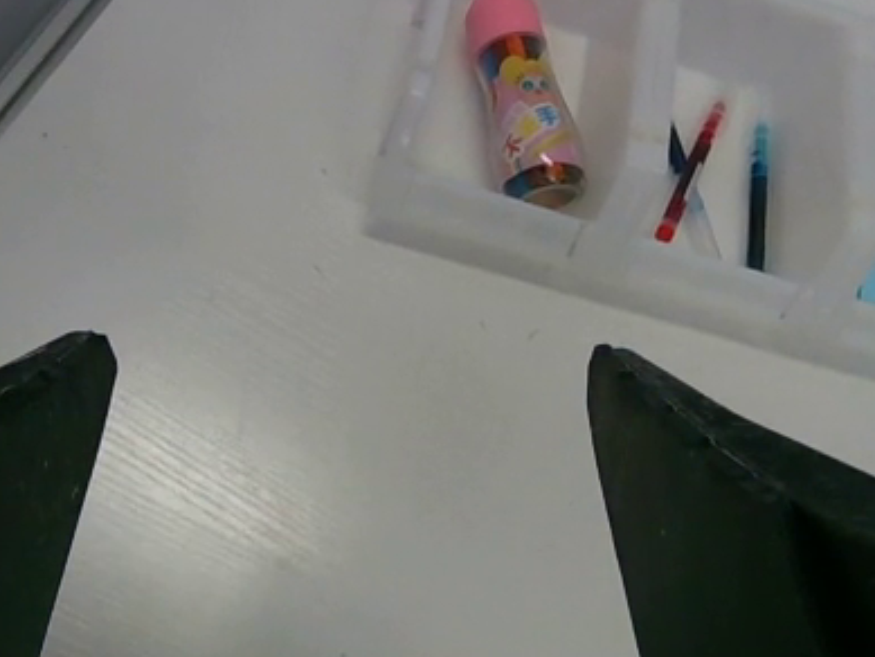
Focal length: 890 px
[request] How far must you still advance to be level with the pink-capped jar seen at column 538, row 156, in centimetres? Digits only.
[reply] 24.5
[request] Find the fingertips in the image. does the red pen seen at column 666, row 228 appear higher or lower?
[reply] higher
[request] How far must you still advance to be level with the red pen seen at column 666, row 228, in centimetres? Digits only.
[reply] 23.6
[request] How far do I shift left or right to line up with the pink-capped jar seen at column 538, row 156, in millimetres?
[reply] right: 84
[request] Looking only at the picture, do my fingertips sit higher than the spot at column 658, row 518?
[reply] yes
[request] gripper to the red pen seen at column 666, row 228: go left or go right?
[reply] right
